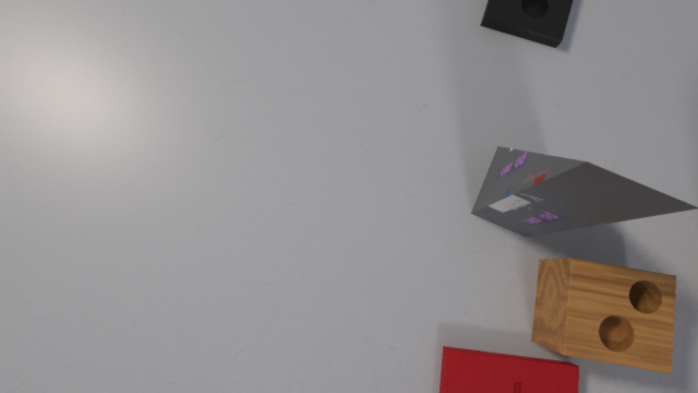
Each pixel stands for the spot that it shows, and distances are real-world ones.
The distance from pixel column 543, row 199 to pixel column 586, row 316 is 4 in.
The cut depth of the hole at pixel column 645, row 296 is 1 in.
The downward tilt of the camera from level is 81°.
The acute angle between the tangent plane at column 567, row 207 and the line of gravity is 0°.
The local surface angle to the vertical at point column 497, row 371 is 90°.
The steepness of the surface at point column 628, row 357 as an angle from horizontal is 0°.
